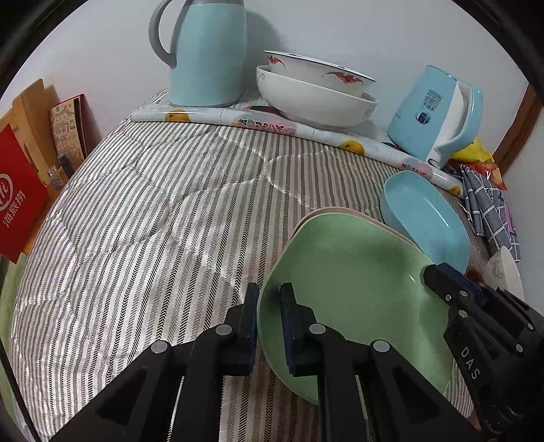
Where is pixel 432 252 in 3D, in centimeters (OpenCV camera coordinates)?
(19.3, 1.8, 19.1)

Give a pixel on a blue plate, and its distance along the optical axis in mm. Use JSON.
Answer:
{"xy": [425, 218], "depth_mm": 215}

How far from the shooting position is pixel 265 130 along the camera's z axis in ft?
0.826

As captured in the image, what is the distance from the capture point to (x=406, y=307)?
14.5cm

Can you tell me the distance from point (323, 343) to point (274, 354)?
1.70 inches

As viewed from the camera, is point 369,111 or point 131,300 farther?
point 369,111

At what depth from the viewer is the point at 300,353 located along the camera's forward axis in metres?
0.068

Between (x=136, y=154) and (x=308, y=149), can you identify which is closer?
(x=136, y=154)

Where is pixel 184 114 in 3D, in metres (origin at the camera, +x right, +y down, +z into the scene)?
(-0.116, -0.168, 0.234)

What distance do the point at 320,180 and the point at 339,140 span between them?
0.279ft

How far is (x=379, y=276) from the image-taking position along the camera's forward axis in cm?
15.7

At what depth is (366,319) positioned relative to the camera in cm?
14.3

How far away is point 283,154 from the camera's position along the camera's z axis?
236 millimetres

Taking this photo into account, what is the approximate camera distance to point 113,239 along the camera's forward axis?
0.144 meters

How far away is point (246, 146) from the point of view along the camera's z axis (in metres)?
0.234

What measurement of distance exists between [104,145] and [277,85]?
0.250 meters

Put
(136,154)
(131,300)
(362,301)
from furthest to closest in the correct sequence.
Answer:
1. (136,154)
2. (362,301)
3. (131,300)

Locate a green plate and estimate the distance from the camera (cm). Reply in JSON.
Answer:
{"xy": [350, 282], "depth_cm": 15.3}

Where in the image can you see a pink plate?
[341, 209]

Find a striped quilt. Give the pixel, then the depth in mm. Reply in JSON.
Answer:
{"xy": [153, 221], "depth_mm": 161}

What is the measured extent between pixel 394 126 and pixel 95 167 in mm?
500
